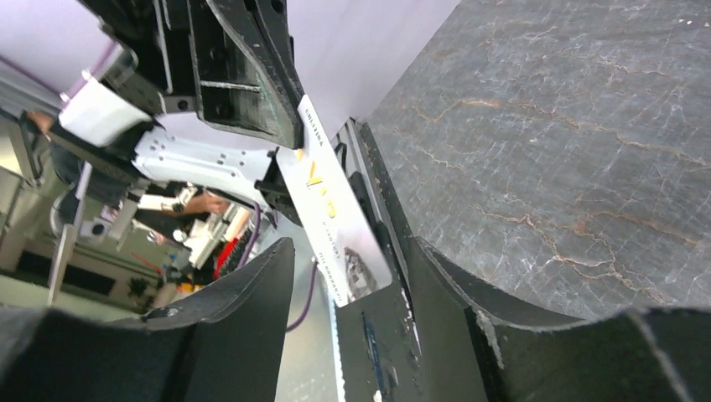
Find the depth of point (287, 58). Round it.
Approximately 17 centimetres.

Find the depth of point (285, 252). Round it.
Approximately 12 centimetres.

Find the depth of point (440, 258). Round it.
Approximately 11 centimetres.

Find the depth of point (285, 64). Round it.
Approximately 17 centimetres.

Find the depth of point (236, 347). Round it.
Approximately 8 centimetres.

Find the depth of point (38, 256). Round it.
Approximately 468 centimetres.

